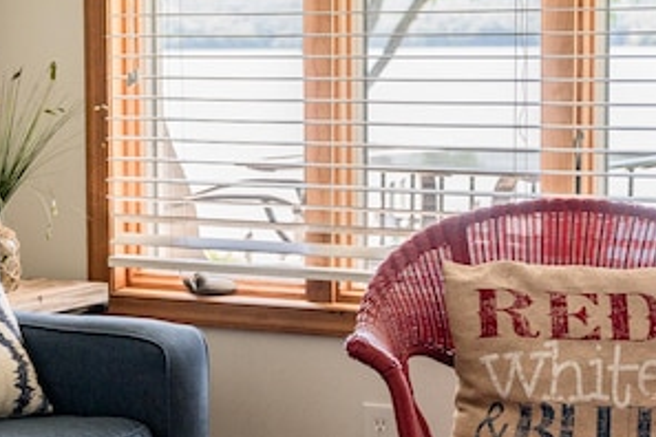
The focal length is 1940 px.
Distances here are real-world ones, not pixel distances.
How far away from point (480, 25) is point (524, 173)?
1.00ft

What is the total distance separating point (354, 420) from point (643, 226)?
31.7 inches

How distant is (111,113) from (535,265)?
1.18 meters

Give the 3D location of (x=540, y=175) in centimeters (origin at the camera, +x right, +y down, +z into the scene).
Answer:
(41, -8, 383)

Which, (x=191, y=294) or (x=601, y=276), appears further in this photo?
(x=191, y=294)

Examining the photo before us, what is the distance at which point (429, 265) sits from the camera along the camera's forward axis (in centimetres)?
354

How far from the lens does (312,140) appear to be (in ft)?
13.4

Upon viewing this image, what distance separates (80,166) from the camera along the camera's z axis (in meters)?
4.30

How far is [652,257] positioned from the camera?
350cm

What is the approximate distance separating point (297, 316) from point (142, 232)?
1.49 feet

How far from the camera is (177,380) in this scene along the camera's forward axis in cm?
349

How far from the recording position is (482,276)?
343 cm

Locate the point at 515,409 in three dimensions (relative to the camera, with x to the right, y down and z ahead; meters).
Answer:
(0.32, 0.32, 3.32)

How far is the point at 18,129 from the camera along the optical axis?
4.36 m

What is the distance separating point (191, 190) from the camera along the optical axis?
4.22 metres

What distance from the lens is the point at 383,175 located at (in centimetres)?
400

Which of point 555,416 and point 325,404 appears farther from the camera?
point 325,404

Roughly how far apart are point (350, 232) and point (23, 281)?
792mm

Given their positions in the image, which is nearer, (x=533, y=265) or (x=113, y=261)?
(x=533, y=265)

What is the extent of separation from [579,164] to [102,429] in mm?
1084

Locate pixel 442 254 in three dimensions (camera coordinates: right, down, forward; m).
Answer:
(0.21, 0.07, 3.55)
